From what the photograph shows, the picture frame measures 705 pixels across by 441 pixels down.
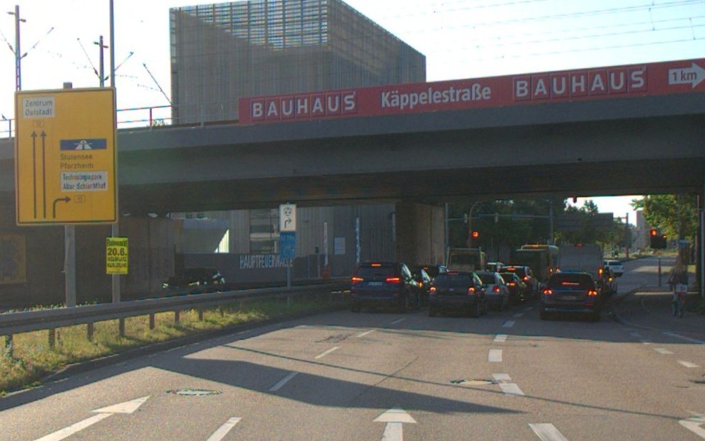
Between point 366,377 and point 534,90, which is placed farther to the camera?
point 534,90

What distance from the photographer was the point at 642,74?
38.5 meters

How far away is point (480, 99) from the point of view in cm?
4072

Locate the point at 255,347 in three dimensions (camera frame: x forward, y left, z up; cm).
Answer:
(2312, 198, -245)

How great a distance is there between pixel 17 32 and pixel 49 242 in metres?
11.1

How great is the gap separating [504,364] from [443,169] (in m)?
24.9

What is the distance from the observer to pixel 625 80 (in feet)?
127

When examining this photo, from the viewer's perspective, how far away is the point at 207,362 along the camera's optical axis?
754 inches

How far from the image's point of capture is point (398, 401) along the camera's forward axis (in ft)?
46.3

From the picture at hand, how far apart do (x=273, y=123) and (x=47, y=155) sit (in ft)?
59.7

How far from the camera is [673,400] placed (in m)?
14.5

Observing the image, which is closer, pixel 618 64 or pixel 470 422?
pixel 470 422

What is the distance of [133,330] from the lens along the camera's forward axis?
2448 cm

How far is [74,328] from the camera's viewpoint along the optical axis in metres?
20.0

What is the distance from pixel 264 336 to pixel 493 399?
12531mm

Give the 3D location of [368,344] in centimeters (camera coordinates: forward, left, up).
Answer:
(2416, -33, -251)

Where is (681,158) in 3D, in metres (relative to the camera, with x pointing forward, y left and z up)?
(40.90, -11.52, 2.06)

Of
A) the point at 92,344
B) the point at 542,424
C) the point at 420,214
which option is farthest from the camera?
the point at 420,214

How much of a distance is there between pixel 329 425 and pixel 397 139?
3292 cm

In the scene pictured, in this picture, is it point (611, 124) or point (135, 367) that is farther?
point (611, 124)

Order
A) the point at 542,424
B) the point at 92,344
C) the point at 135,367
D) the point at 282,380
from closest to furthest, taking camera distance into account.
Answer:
1. the point at 542,424
2. the point at 282,380
3. the point at 135,367
4. the point at 92,344

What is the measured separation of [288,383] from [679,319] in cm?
1971

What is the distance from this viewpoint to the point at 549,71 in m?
39.8
